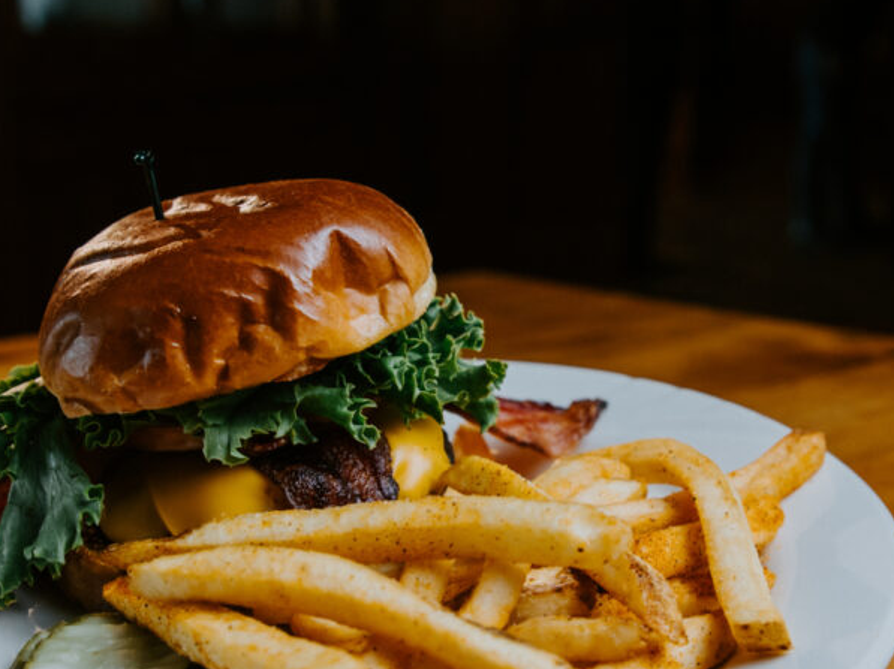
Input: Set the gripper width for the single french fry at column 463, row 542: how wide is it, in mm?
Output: ~14 millimeters
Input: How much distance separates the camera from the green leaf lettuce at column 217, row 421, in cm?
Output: ~42.6 centimeters
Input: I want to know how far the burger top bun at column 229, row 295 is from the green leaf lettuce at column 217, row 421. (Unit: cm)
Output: ~3.4 centimeters
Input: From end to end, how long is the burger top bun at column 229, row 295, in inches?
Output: ~4.2 inches
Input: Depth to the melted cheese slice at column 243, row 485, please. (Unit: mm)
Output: ~435 millimeters
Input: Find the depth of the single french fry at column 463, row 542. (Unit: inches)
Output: ~14.0 inches
